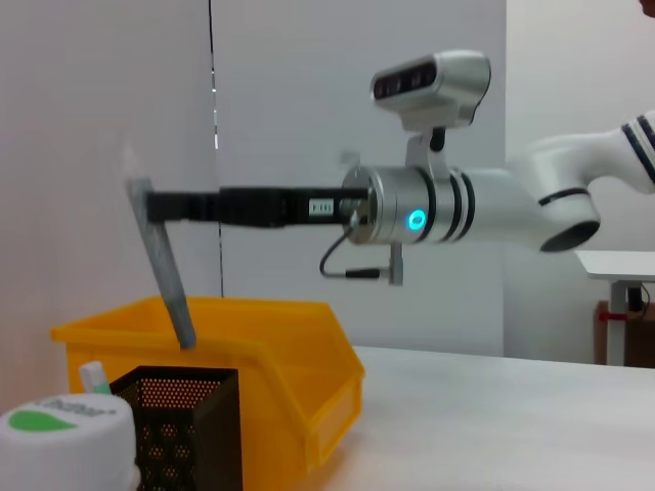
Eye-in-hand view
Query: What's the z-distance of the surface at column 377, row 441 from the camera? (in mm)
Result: ~553 mm
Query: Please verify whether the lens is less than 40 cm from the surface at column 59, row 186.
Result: No
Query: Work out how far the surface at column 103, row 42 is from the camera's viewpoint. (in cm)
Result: ~66.9 cm
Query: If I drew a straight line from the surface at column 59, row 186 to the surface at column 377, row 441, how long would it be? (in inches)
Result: ~15.2 in
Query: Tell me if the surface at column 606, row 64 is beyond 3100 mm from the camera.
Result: No
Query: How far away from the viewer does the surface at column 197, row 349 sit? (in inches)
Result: ~17.5 in
